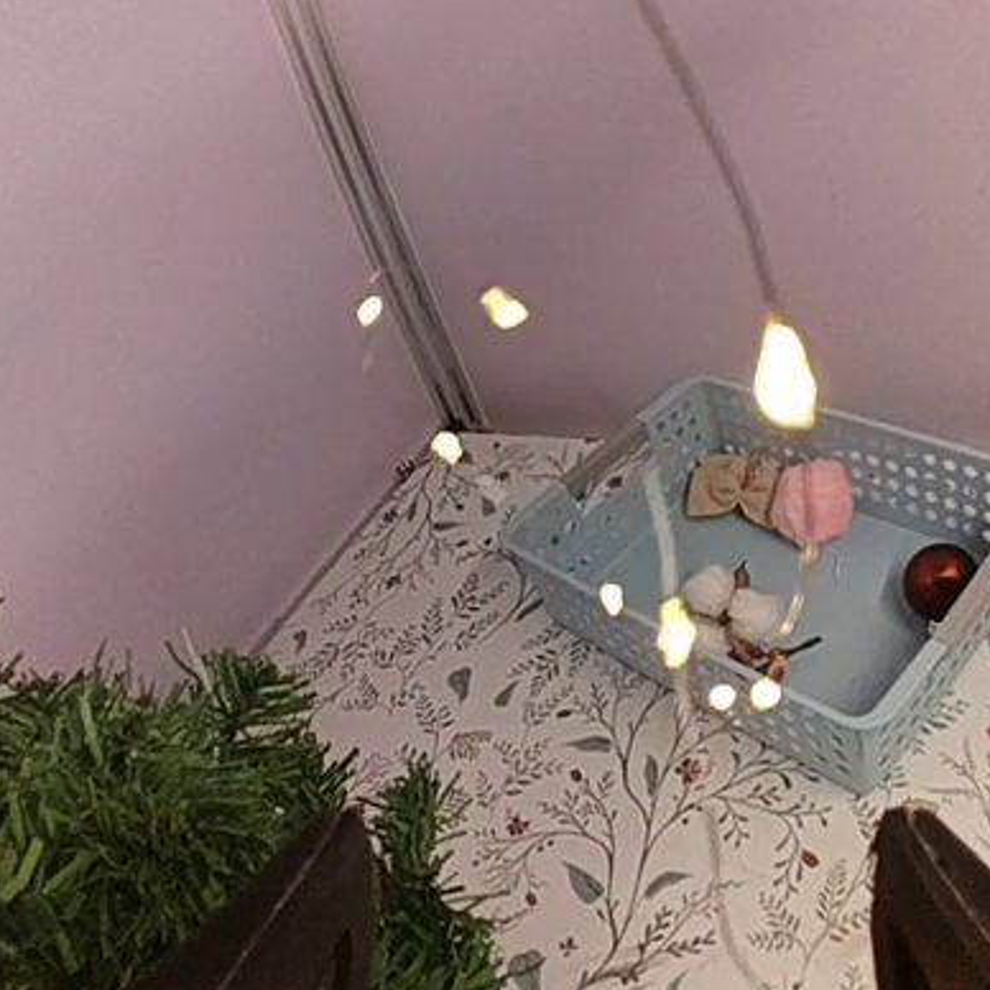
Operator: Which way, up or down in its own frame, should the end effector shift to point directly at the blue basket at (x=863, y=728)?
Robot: Down
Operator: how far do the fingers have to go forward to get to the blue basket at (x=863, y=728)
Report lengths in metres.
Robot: 0.212m
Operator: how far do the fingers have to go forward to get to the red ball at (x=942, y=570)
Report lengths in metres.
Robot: 0.338m
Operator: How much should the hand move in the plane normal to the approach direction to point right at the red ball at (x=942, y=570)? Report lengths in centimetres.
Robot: Right 18.9cm / down 20.3cm
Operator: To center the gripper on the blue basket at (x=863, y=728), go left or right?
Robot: Right
